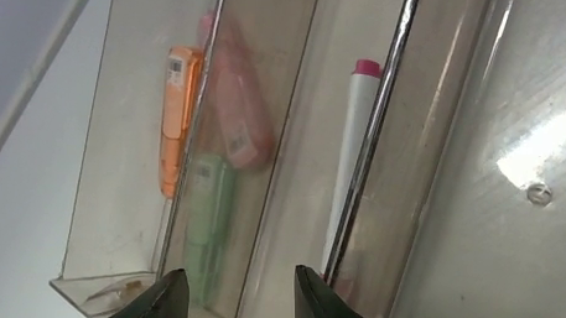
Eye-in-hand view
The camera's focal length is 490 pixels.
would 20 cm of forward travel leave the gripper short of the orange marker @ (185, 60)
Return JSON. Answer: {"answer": false}
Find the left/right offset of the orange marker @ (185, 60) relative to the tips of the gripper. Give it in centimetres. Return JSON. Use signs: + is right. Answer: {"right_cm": -3.3}
